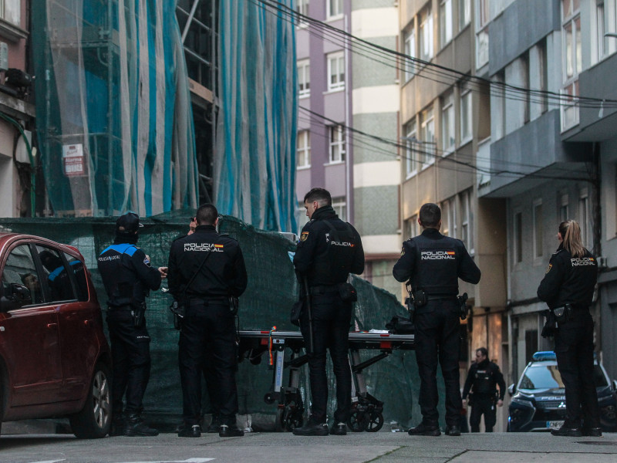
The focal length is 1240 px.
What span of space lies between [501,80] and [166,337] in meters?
22.2

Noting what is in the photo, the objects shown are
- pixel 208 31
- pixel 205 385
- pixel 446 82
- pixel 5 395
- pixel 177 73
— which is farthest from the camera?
pixel 446 82

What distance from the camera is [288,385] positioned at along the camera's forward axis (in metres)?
11.9

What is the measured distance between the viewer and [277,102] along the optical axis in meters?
27.2

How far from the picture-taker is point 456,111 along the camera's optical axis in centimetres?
3707

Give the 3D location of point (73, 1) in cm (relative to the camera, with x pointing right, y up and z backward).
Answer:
(-317, 311, -1675)

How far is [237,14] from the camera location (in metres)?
24.3

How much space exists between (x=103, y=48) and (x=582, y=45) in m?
12.5

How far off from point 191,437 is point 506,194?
2379 centimetres

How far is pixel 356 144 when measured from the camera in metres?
50.7

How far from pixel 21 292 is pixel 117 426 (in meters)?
2.45

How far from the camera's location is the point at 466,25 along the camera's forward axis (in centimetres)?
3588

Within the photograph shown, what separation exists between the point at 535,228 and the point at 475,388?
37.2 feet

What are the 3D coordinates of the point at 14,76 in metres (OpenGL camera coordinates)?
(-3.75, 1.98, -15.80)

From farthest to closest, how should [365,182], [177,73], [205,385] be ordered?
1. [365,182]
2. [177,73]
3. [205,385]

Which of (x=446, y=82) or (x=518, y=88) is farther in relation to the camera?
(x=446, y=82)

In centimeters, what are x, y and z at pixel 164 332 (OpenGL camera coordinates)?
(-144, -101, -1244)

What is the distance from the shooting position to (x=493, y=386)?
841 inches

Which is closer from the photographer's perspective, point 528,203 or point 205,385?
point 205,385

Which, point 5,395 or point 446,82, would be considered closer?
point 5,395

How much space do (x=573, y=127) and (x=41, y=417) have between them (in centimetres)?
1894

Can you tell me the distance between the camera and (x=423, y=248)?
10.4 meters

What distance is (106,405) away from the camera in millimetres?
10830
